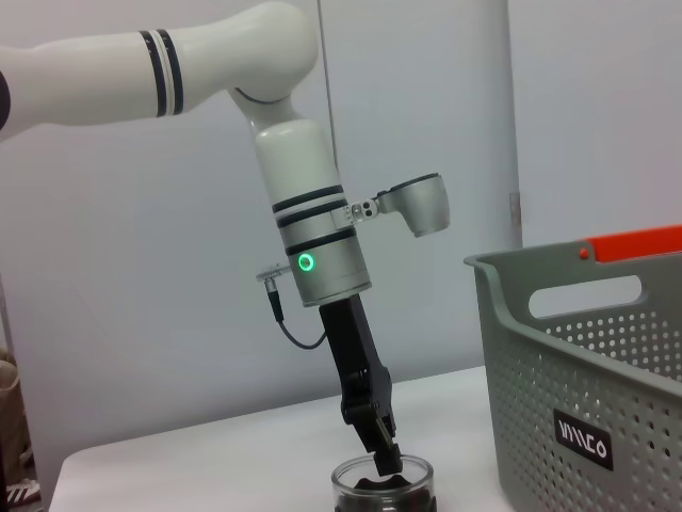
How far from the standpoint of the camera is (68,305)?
75.4cm

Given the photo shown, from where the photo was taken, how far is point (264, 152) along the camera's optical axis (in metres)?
0.479

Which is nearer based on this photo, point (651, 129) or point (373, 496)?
point (373, 496)

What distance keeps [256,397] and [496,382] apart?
0.406 meters

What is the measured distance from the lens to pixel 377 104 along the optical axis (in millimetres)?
817

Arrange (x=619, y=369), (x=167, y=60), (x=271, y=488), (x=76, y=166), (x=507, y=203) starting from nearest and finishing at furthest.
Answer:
(x=619, y=369)
(x=167, y=60)
(x=271, y=488)
(x=76, y=166)
(x=507, y=203)

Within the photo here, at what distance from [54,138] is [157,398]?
32.6 cm

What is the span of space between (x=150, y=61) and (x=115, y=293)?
405 millimetres

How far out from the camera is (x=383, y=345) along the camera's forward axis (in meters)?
0.860

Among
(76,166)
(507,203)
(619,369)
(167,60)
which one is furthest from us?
(507,203)

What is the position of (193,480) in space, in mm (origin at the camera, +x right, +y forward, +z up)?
(-148, 626, -213)

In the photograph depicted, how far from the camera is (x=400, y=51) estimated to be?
0.815m

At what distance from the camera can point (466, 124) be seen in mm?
849

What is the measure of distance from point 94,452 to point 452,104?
601 mm

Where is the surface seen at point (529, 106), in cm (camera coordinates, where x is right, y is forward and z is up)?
(23.4, 83.4, 19.6)

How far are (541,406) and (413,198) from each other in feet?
0.557

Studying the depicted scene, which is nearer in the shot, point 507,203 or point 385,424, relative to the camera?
point 385,424

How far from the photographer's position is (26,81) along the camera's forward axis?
39.4cm

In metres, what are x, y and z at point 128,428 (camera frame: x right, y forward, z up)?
(-0.264, 0.786, -0.204)

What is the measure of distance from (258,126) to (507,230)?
0.493 metres

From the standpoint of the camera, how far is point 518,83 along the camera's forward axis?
832 millimetres

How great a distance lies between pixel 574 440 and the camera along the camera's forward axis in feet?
1.279

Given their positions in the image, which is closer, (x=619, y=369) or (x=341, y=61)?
(x=619, y=369)
